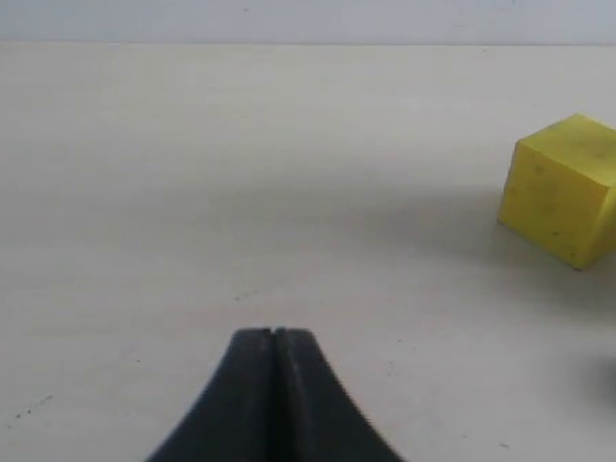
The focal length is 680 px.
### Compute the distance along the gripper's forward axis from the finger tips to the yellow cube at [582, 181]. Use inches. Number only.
10.0

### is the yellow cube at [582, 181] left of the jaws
No.

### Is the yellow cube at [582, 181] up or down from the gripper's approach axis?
down

